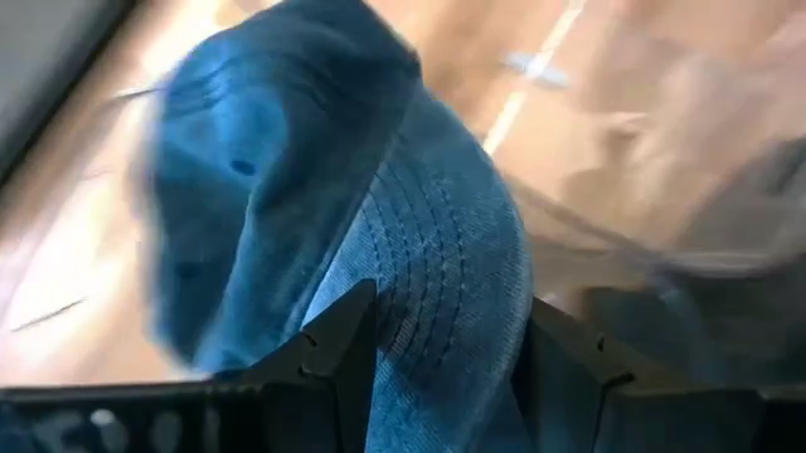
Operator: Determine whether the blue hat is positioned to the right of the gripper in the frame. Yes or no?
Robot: No
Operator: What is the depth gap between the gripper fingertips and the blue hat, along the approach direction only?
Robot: 3.7 centimeters
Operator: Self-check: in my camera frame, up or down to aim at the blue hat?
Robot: Up
